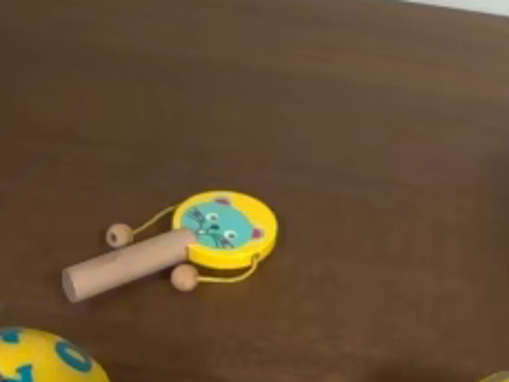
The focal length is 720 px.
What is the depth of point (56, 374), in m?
0.220
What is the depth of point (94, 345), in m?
0.290
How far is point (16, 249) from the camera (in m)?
0.328
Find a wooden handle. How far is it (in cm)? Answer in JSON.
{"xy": [121, 265], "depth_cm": 30.7}
